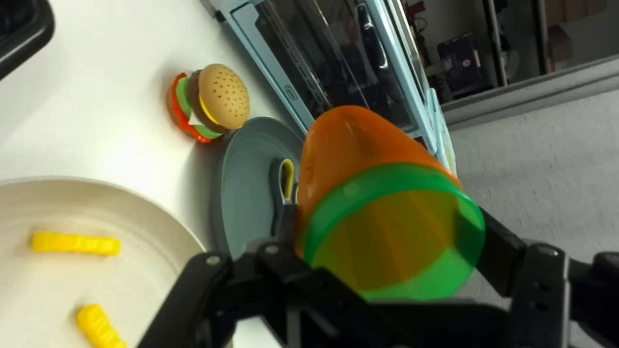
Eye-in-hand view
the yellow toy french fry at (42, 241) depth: 21.2 centimetres
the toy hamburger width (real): 7.6 centimetres
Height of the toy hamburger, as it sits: 5.8 centimetres
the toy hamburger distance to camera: 32.8 centimetres
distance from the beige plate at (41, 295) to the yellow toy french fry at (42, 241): 3.2 centimetres
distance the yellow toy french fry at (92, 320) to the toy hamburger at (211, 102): 19.5 centimetres
